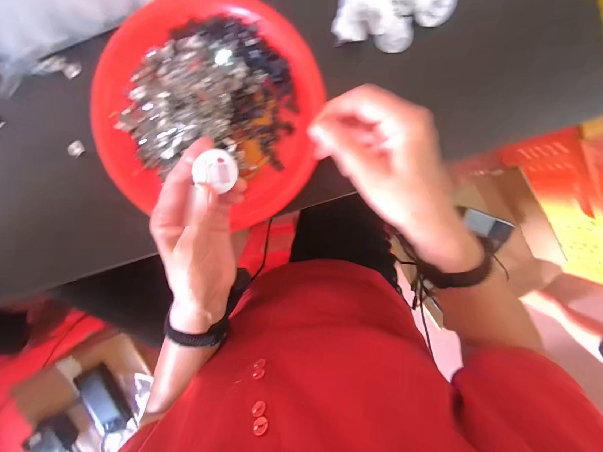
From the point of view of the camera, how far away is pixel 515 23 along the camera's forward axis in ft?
1.27

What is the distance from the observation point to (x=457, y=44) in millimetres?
441

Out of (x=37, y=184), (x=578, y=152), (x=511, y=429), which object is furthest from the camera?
(x=578, y=152)

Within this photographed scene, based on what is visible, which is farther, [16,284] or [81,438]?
[81,438]

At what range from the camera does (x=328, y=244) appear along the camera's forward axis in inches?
22.45

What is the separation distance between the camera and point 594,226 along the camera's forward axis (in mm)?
786

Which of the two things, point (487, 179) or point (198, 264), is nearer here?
point (198, 264)

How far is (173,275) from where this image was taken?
0.23 metres

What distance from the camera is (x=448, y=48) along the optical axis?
0.45 metres

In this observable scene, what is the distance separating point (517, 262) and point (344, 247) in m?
0.47

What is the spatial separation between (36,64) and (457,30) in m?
0.57

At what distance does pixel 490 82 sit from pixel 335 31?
0.31 meters

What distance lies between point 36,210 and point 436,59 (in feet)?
2.29

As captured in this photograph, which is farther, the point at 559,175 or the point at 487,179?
the point at 559,175

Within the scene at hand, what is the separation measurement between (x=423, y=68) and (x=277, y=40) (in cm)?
33.1

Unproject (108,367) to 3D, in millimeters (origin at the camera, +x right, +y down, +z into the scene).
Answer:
(-450, 332, 626)

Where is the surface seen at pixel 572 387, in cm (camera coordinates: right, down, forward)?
(21.7, 13.0, 21.5)

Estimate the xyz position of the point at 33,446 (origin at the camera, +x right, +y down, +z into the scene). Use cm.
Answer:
(-56.9, 47.0, 57.0)

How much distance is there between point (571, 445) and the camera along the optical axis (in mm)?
169

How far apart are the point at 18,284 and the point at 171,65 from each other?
41.6 cm

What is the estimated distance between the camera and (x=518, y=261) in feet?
2.24

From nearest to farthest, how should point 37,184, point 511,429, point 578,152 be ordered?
point 511,429 < point 37,184 < point 578,152

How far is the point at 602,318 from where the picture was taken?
3.570 ft
